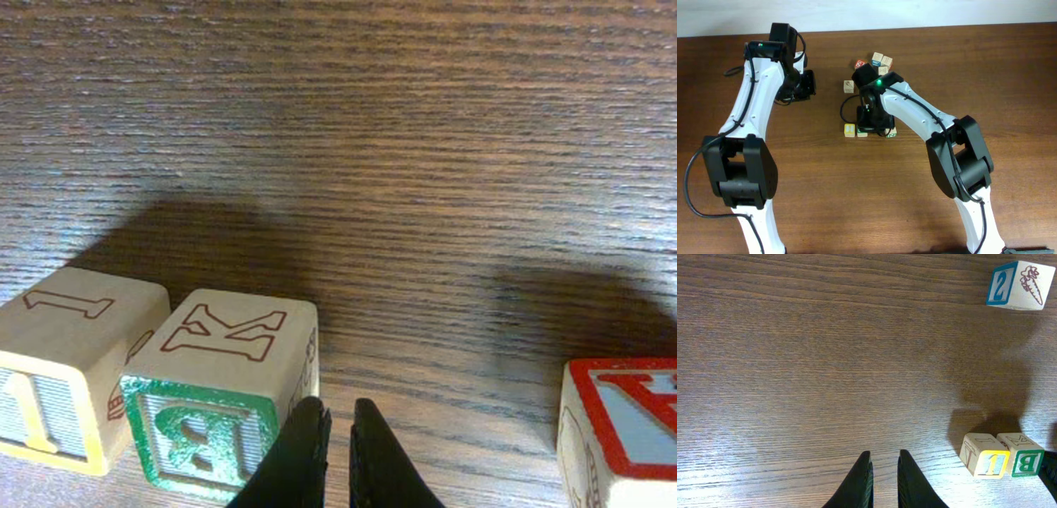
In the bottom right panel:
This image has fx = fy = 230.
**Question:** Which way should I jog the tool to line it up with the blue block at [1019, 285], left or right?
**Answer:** right

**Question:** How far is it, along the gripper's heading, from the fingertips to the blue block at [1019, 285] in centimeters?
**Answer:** 10.4

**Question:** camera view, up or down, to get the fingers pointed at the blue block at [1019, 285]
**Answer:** up

